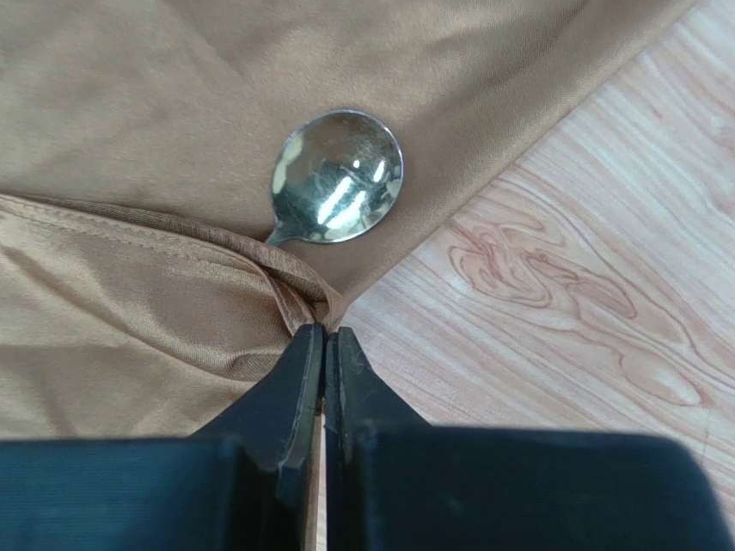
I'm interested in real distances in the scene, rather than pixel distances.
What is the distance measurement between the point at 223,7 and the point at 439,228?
105 mm

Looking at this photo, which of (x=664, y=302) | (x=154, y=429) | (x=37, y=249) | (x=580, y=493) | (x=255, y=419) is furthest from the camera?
(x=664, y=302)

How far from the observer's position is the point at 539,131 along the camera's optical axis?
20.0 centimetres

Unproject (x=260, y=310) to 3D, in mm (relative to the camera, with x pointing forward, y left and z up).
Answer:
(191, 37, -12)

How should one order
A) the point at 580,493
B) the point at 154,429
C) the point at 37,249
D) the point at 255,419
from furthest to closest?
the point at 154,429 > the point at 37,249 > the point at 255,419 > the point at 580,493

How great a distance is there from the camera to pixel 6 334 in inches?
7.08

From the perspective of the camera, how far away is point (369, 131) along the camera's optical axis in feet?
0.614

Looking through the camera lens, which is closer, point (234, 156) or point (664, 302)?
point (234, 156)

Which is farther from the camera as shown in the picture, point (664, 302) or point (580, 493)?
point (664, 302)

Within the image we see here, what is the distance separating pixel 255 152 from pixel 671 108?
0.155 meters

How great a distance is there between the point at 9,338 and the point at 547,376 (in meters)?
0.201

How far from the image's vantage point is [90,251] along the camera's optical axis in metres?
0.178

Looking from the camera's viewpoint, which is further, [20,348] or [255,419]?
[20,348]

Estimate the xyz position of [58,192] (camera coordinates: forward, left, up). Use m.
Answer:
(0.176, 0.103, 0.028)

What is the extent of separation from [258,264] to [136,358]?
56mm

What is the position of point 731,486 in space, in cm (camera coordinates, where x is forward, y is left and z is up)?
(25.7, -16.0, -9.3)

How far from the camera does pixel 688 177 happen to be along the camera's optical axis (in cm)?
22.2

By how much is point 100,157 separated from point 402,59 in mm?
107

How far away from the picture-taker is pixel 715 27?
0.694ft

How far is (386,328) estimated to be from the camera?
8.23 inches

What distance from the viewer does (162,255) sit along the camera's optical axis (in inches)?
7.21

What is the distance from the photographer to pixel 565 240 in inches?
8.53

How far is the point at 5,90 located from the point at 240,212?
3.28 inches
